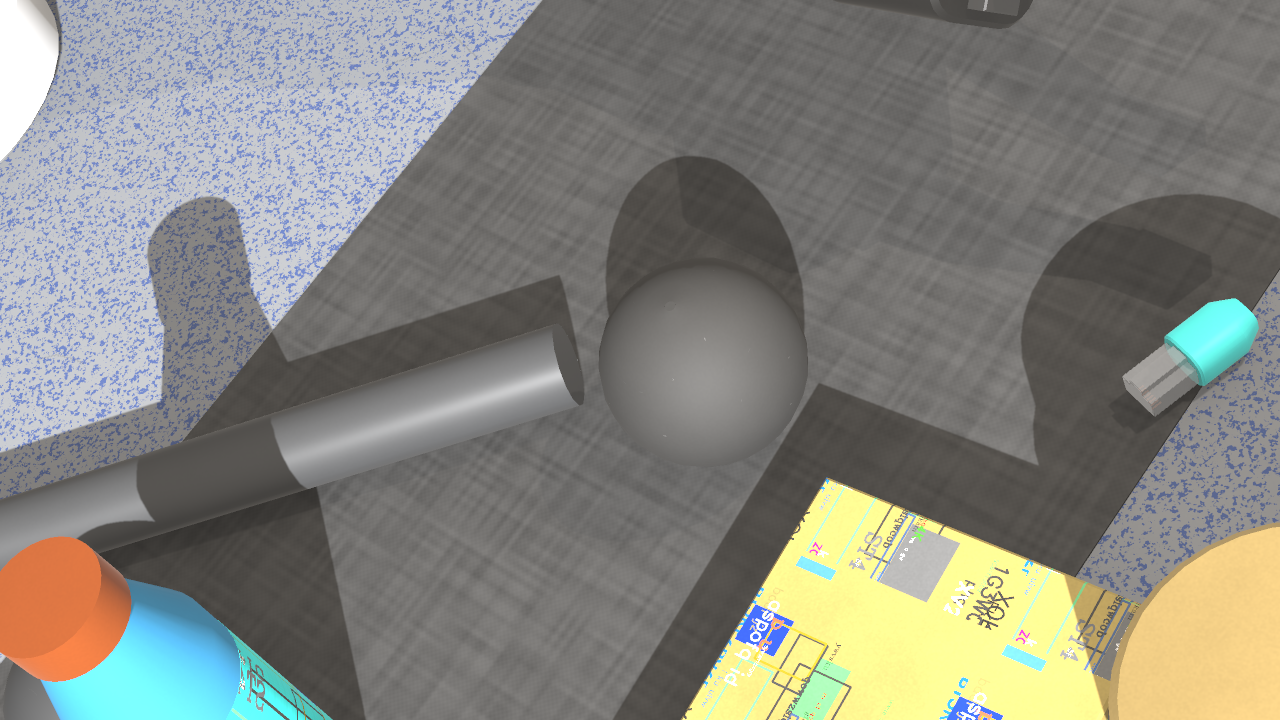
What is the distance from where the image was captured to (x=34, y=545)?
1.611 feet

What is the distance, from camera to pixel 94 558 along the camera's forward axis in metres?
0.483

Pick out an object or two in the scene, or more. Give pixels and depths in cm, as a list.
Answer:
- plug [1193, 354]: 55.3 cm

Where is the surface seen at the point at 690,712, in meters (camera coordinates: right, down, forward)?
(0.012, 0.085, 0.522)

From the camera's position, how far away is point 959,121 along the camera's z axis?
2.083 ft

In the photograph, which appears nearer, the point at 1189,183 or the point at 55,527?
the point at 1189,183

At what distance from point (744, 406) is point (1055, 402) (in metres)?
0.085

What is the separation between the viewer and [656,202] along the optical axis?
2.156 feet

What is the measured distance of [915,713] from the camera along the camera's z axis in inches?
19.77

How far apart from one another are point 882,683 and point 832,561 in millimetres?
36

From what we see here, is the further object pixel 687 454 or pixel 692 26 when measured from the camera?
pixel 692 26

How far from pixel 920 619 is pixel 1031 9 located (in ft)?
0.721

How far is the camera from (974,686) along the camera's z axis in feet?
1.643

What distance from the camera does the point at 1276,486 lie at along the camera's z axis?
21.34 inches

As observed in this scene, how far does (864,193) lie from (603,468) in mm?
112

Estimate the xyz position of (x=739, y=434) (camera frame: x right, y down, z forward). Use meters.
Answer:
(0.026, 0.020, 0.566)

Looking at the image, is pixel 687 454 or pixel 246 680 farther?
pixel 687 454

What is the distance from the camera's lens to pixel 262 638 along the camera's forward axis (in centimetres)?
62.1
